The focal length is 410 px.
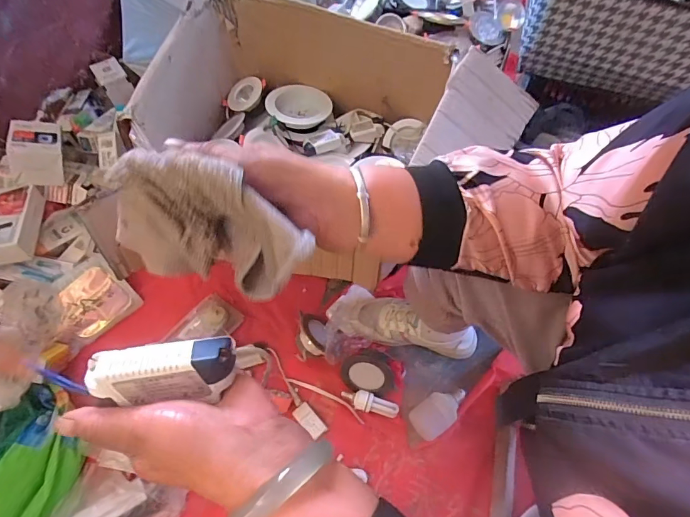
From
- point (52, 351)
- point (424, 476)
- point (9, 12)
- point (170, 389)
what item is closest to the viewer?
point (170, 389)

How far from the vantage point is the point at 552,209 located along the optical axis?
1.019ft

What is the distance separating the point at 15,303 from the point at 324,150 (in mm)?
671

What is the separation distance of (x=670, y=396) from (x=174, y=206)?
0.316m

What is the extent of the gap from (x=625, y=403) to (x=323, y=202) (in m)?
0.210

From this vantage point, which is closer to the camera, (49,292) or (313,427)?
(313,427)

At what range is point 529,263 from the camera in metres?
0.323

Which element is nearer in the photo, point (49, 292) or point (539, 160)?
point (539, 160)

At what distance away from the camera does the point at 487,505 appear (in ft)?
2.227

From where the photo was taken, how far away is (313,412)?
29.42 inches

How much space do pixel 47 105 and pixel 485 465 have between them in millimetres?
1369

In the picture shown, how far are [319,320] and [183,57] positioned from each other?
0.555 m

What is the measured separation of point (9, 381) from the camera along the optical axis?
69.7cm

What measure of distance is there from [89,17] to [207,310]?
999 mm

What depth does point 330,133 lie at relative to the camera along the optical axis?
2.758 feet

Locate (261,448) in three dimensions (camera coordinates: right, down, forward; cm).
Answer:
(-4.7, 10.7, 23.1)

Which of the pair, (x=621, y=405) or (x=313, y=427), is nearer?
(x=621, y=405)

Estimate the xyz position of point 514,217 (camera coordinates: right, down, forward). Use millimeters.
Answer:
(127, -31, 307)

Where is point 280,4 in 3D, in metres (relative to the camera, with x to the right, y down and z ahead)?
(-0.120, -0.468, 0.756)

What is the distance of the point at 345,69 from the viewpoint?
796 millimetres

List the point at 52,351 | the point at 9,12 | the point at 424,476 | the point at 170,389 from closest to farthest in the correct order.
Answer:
1. the point at 170,389
2. the point at 424,476
3. the point at 52,351
4. the point at 9,12

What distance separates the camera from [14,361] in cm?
71.5

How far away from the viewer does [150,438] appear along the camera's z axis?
22.8cm
